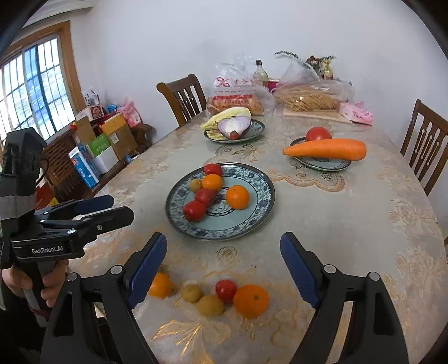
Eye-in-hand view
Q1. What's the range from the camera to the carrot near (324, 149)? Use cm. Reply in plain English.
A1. Seen from the camera, the carrot near (324, 149) lies at a depth of 28.6 cm.

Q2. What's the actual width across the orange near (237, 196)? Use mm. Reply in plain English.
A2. The orange near (237, 196) is approximately 36 mm in width.

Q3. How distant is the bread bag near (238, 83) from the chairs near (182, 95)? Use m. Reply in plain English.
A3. Measured in 3D, the distance from the chairs near (182, 95) to the bread bag near (238, 83) is 0.417 m.

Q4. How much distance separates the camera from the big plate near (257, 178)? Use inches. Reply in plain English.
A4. The distance between the lens and the big plate near (257, 178) is 11.6 in.

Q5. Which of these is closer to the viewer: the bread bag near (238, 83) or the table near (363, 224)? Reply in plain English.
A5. Of the bread bag near (238, 83) and the table near (363, 224), the camera is closer to the table.

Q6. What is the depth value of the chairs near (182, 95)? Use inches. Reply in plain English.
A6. Measured from the camera, the chairs near (182, 95) is 34.4 in away.

